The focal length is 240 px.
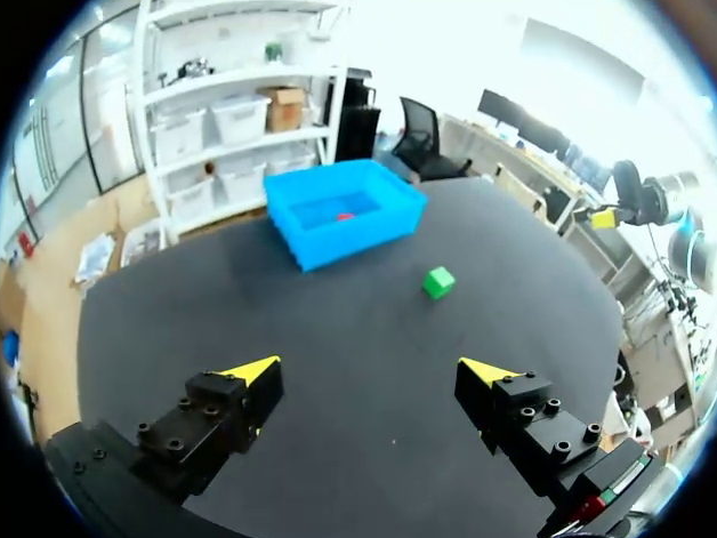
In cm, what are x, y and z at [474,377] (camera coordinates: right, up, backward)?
(4.3, -4.0, -7.5)

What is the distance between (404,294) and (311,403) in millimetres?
193

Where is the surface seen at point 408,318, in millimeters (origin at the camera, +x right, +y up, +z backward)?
(64, -64, -304)

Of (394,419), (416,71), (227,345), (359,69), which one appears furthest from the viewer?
(416,71)

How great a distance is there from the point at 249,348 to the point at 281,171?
1.37m

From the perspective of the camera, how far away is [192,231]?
4.152ft

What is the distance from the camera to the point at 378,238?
0.38 meters

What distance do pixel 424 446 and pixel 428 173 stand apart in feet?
5.11

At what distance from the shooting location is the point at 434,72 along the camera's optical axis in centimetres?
180.2

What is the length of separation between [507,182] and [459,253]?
131.6 cm

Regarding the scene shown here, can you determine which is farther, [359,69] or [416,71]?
[416,71]

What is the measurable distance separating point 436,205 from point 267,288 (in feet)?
1.36

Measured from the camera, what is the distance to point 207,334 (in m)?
0.24

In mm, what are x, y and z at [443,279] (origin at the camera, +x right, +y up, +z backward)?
(119, -14, -324)

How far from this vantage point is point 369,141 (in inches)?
64.79

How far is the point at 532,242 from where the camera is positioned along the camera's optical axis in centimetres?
51.0

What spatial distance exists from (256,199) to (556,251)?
1547 millimetres

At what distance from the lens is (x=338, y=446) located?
0.19 m

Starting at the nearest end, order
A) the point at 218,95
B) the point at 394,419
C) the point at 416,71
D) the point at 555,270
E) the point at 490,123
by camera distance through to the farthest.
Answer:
the point at 394,419 → the point at 555,270 → the point at 218,95 → the point at 416,71 → the point at 490,123

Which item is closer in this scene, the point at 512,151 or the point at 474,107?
the point at 512,151

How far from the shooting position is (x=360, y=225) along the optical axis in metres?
0.33

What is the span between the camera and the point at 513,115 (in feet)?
6.54

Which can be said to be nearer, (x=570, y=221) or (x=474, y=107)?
(x=570, y=221)
